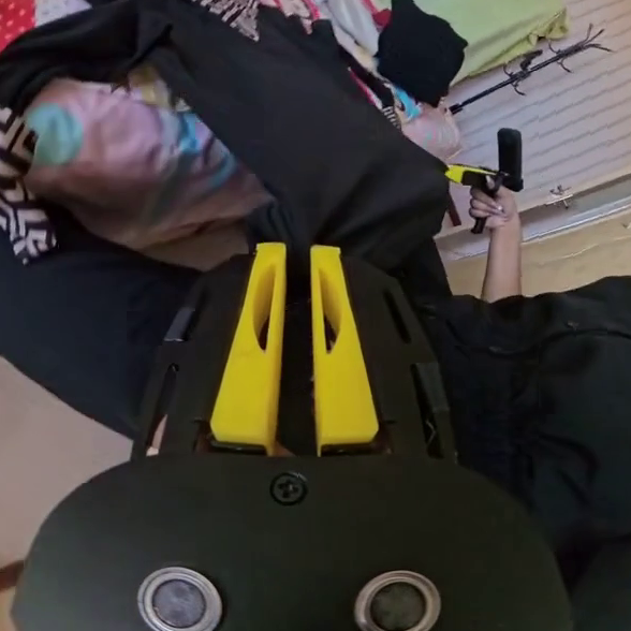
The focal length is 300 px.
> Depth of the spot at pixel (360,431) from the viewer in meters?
Looks like 0.069 m.
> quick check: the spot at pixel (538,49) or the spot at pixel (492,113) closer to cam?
The spot at pixel (538,49) is in front.
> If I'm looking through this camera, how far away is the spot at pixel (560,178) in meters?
I'd say 1.735 m.
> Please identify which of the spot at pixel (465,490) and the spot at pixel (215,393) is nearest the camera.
The spot at pixel (465,490), it seems.
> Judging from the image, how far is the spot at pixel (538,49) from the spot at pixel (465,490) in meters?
Around 2.747 m, point to point.
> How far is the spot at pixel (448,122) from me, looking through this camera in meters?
Maybe 0.978 m.
